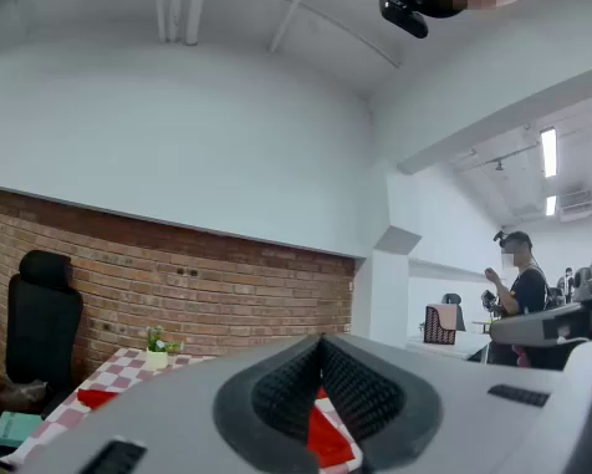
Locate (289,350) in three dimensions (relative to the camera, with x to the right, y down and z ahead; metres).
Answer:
(-0.005, 0.058, 0.088)

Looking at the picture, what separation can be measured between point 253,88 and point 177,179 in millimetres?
843

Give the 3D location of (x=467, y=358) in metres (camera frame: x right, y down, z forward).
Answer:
(1.114, 0.816, 0.804)

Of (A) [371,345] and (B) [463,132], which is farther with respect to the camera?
(B) [463,132]

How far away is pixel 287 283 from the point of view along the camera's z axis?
1.148 meters

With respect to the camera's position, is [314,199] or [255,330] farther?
[314,199]

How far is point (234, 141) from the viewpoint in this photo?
1026 millimetres

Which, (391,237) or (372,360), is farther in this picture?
(391,237)

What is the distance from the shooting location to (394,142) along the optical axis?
1301 millimetres

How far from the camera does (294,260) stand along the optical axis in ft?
3.915

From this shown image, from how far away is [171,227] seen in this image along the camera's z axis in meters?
0.943

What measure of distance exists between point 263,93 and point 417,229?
1496mm

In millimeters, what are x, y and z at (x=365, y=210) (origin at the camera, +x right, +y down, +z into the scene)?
(510, -199, 1332)

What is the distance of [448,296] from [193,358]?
2658mm

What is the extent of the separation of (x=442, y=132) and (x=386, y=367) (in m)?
1.463

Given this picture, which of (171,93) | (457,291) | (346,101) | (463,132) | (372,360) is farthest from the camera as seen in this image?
(457,291)

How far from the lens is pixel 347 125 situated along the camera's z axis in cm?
145.4

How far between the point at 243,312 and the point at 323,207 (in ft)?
2.641

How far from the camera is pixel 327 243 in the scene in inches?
45.46

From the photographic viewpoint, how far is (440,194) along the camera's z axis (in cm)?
196.5

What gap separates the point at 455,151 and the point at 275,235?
52.87 inches

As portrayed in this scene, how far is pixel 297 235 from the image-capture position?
108.1 cm

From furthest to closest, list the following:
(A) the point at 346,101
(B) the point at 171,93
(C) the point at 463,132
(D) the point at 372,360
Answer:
(A) the point at 346,101
(B) the point at 171,93
(C) the point at 463,132
(D) the point at 372,360
